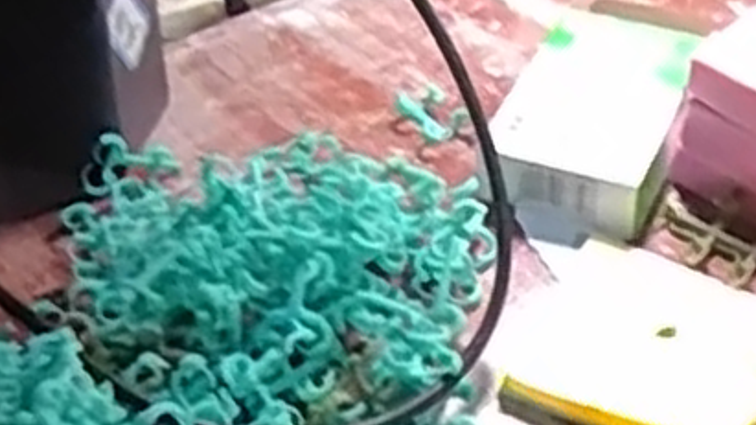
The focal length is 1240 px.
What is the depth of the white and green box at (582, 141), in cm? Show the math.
Edge pixels: (612, 14), (556, 240)
True span: about 8.9 cm
Span in pixels = sqrt((612 - 556)^2 + (240 - 14)^2) = 233 px
Distance from the camera = focal length * true span / span in pixels = 1240 * 8.9 / 233 = 47.4 cm
